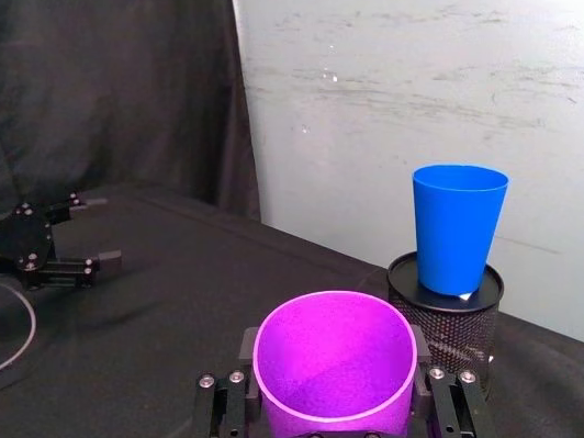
Q: Quick check: how far is the point at (267, 309) from the point at (350, 261), in centimetres? No need to be exact. Just the number.
A: 14
Q: From the camera, how far is the point at (193, 115), in centimetres? No need to be exact. Just the number.
A: 93
Q: what is distance of the point at (548, 403) to the camera
In centimetres, please. No need to be exact. Just the number.
A: 33
